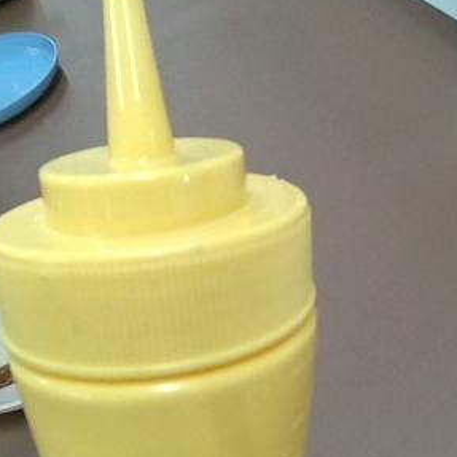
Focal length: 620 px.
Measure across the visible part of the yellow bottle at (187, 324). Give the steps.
True size: about 5.2 cm
Edges: (3, 324), (314, 324)
Size in pixels = 314 - 3 = 311 px
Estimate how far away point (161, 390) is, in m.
0.096
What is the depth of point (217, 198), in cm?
9.7
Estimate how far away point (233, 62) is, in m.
0.675
